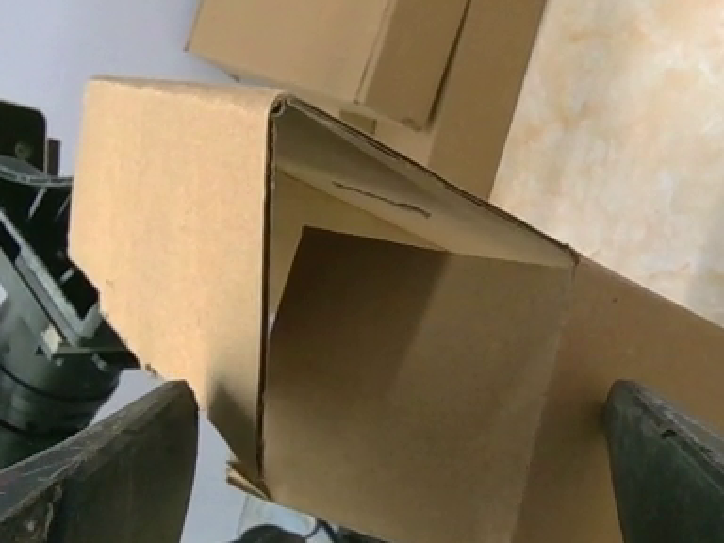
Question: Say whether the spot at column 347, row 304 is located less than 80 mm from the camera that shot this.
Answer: No.

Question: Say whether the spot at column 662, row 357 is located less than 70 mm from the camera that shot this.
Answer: No.

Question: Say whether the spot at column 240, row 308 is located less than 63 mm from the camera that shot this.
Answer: No.

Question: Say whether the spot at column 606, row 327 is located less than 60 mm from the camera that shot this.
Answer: No.

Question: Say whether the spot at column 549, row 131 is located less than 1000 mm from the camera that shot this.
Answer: Yes.

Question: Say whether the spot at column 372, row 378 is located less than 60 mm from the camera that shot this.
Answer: No.

